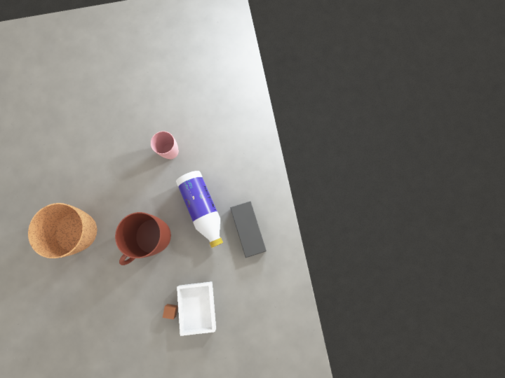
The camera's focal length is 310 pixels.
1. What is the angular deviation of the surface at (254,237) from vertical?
90 degrees
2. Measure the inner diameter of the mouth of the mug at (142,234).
9 cm
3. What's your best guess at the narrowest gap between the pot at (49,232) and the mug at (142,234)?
8 cm
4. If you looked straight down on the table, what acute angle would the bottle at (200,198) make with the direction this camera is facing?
26 degrees
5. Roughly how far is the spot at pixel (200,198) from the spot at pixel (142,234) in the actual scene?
18 cm
